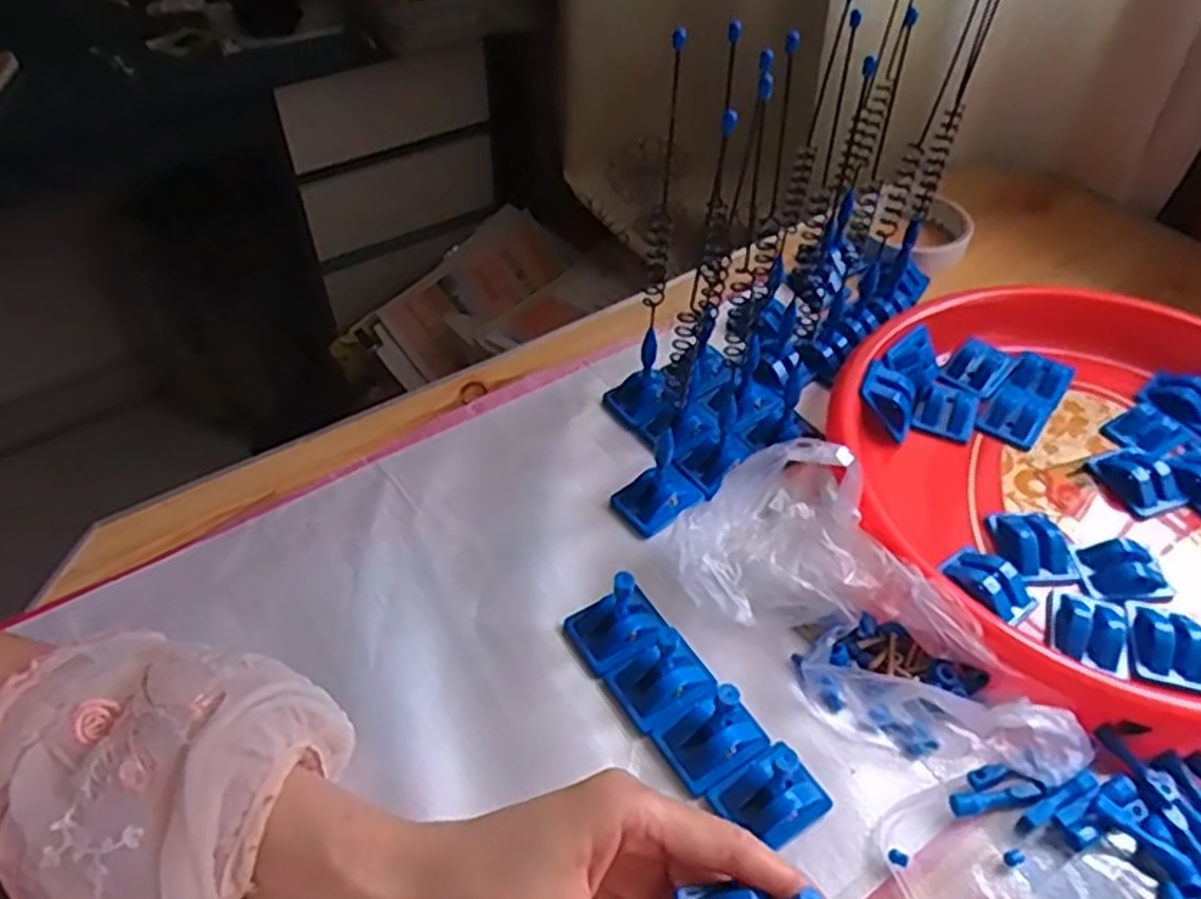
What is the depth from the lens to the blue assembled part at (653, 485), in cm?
45.0
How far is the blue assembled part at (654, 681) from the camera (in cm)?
38.1
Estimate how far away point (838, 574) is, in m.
0.350
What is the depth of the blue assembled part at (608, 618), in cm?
39.5
